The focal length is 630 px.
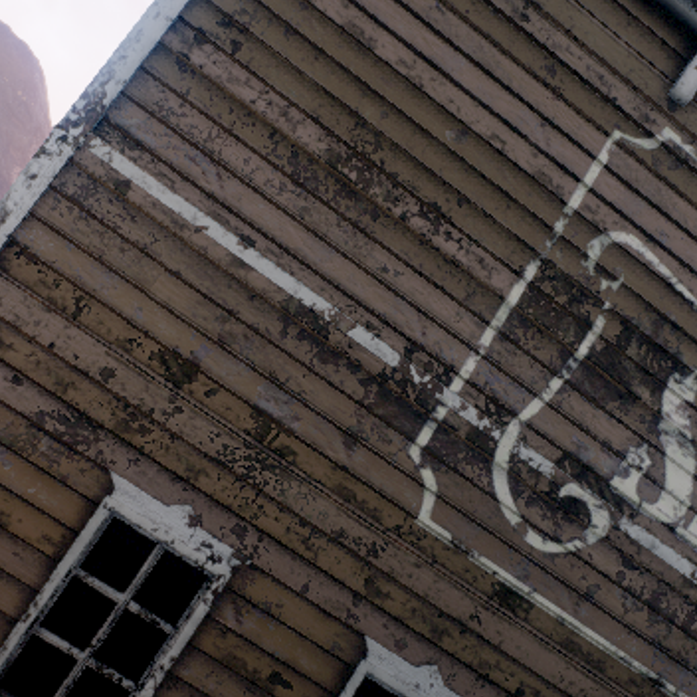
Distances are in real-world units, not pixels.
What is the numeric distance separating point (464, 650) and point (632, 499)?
166cm

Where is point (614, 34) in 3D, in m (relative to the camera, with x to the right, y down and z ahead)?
(1.94, -2.28, 5.15)

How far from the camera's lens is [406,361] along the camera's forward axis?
4425 mm

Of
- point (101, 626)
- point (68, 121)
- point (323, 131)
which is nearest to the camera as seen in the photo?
point (101, 626)

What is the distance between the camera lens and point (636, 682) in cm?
452

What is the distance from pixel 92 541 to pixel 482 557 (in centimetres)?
263

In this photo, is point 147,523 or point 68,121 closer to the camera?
point 147,523

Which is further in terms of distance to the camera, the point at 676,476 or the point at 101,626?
the point at 676,476

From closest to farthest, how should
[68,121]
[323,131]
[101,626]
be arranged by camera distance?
[101,626]
[68,121]
[323,131]

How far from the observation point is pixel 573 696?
4.38 meters

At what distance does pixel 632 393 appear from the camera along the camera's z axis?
4.80 m

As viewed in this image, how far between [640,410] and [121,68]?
170 inches

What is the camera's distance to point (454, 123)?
188 inches

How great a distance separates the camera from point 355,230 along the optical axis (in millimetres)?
4495

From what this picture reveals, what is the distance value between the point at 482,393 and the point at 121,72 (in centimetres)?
321

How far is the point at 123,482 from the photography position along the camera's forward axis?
387 cm

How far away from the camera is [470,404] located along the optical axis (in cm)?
450

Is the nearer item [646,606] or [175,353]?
[175,353]

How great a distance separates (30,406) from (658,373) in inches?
173

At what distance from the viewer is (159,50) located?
4344 millimetres

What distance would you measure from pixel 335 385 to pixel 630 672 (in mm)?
3009

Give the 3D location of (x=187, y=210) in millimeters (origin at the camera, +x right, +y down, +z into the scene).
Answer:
(-1071, -882, 4215)

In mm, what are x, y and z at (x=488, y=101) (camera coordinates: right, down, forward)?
(972, -1722, 4837)
